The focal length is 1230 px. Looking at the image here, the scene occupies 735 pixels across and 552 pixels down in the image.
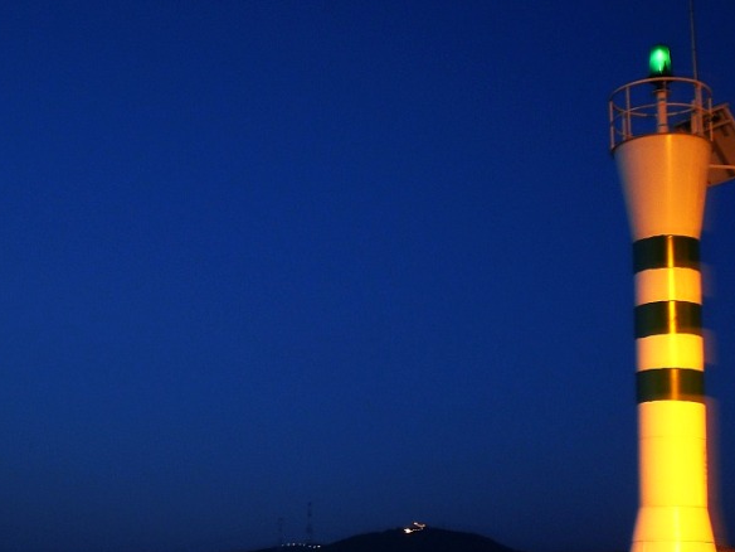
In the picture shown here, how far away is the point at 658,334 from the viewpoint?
1582 centimetres

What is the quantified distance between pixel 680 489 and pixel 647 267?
286 cm

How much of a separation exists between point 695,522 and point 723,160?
519 centimetres

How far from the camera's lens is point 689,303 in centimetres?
1593

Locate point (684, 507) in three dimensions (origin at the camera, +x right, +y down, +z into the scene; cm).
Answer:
(399, 292, 1564)

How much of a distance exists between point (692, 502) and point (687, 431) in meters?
0.90

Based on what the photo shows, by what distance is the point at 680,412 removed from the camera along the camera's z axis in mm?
15719

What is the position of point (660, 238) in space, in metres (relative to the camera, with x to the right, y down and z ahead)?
(3.77, -0.47, 16.13)

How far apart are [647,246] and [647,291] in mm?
620

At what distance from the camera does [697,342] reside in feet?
52.2

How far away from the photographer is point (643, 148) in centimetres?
1647

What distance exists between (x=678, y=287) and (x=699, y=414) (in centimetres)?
163

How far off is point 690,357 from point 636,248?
5.22 feet

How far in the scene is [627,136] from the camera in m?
16.9

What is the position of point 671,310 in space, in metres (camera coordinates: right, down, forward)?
(3.85, 0.44, 15.83)

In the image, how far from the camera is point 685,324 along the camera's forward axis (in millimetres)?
15813

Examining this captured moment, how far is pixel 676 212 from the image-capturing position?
53.2ft

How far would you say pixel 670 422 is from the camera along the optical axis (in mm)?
15732
